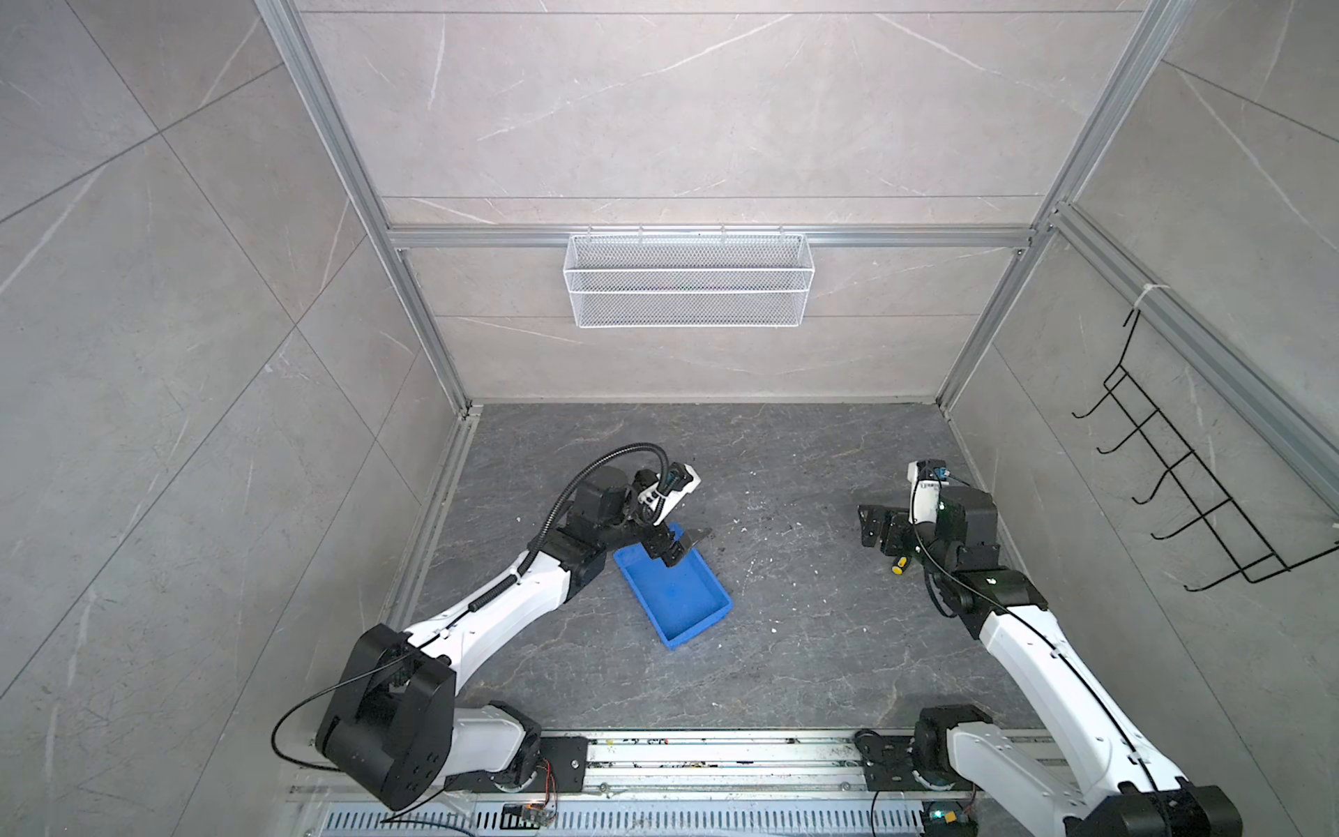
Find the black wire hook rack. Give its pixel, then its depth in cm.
(1216, 509), 63.8 cm
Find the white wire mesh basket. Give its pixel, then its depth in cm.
(605, 289), 95.9 cm
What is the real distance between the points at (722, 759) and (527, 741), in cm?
29.5
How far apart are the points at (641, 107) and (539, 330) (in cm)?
49.7
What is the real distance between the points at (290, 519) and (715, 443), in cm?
77.6
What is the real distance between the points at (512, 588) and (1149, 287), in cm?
93.3
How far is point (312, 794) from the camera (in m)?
0.731
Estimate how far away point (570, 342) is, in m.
1.143
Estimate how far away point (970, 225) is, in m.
0.941
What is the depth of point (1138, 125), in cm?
77.6
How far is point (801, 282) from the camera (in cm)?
90.6
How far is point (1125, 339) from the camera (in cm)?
75.7
